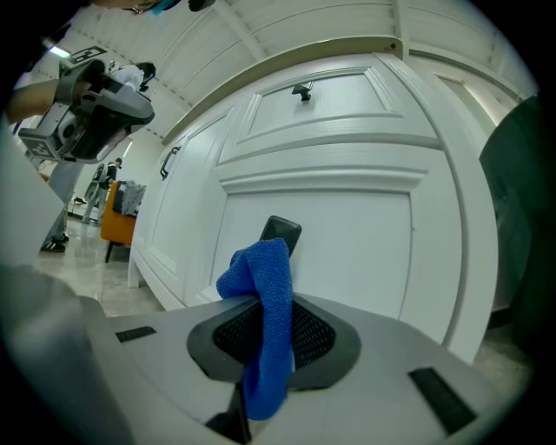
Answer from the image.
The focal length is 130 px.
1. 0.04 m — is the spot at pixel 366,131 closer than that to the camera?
nope
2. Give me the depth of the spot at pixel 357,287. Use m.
0.084 m
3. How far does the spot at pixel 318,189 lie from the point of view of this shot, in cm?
11.3 cm
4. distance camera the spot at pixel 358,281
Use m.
0.085 m
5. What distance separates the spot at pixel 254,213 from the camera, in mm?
138 mm
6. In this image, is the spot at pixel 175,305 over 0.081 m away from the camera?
yep
